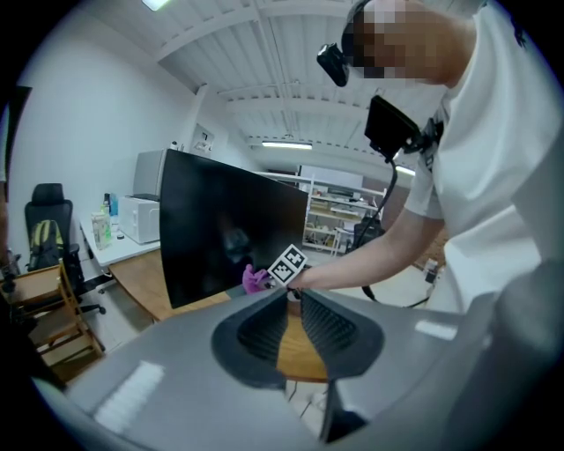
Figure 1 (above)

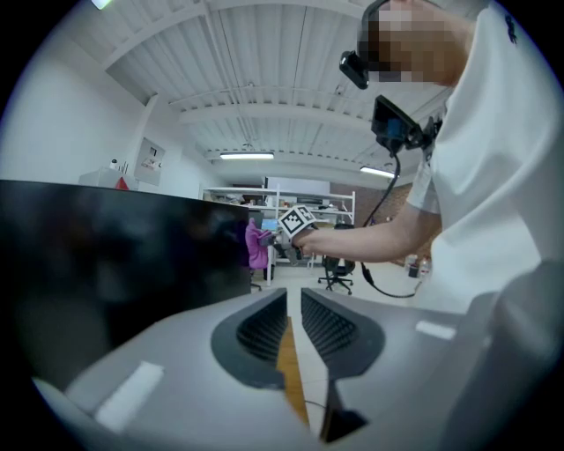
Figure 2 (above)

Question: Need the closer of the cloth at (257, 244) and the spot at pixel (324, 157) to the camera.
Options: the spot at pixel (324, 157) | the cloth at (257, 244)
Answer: the cloth at (257, 244)

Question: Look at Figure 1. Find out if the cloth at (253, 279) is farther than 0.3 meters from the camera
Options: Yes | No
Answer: Yes

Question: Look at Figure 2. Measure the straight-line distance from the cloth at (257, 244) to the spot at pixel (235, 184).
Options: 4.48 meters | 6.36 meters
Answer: 4.48 meters

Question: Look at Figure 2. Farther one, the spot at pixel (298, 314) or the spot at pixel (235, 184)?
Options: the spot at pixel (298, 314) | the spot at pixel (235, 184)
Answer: the spot at pixel (235, 184)

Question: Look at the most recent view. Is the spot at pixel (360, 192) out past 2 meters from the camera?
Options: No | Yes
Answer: Yes

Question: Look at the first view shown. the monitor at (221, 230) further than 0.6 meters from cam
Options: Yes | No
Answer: No

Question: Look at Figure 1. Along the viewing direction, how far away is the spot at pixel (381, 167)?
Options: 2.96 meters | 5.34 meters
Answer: 2.96 meters

